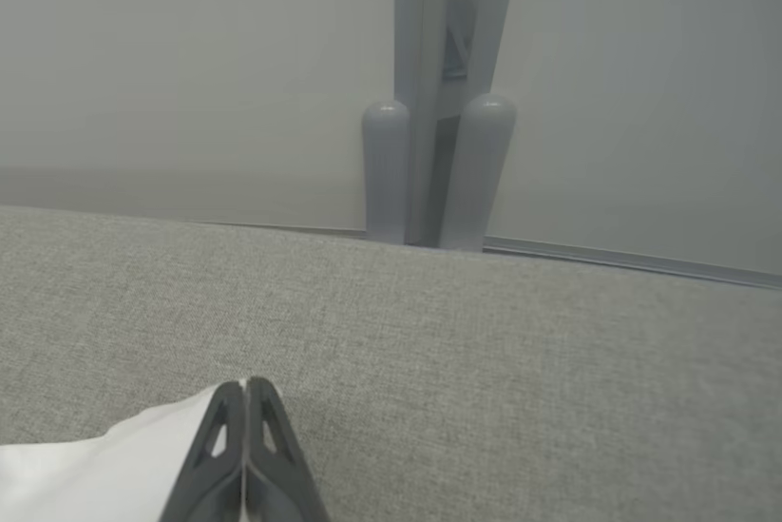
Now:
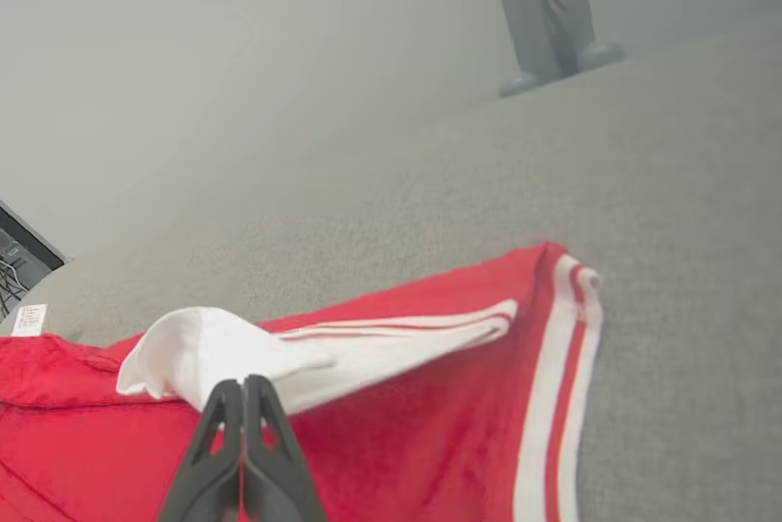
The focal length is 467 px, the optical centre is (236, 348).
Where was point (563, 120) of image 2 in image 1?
[527, 484]
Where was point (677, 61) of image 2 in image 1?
[756, 454]
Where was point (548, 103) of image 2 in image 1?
[509, 395]
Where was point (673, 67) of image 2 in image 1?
[746, 466]
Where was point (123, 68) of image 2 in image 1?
out of view
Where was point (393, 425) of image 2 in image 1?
out of view
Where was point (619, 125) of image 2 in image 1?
out of view
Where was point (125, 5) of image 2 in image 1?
out of view
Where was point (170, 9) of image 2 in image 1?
out of view
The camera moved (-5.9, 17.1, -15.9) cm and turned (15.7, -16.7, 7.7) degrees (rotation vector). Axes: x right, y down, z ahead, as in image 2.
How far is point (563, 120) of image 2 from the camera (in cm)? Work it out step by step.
In image 1: (527, 484)
Lens distortion: too large to triangulate
Estimated depth ≈ 24.0 cm
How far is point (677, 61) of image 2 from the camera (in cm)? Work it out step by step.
In image 1: (756, 454)
Lens distortion: too large to triangulate
Estimated depth ≈ 21.7 cm
